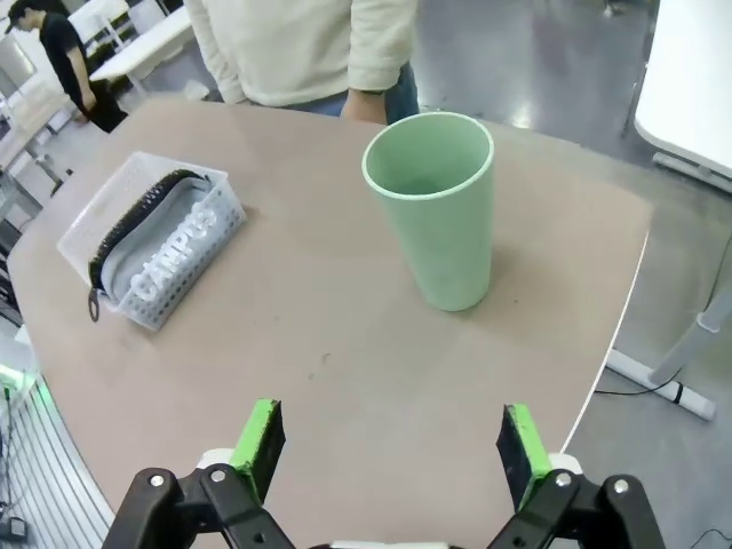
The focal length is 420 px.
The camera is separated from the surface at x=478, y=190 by 0.201 m.
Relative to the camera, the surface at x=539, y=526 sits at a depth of 0.073 m.
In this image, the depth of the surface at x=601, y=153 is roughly 1.151 m.
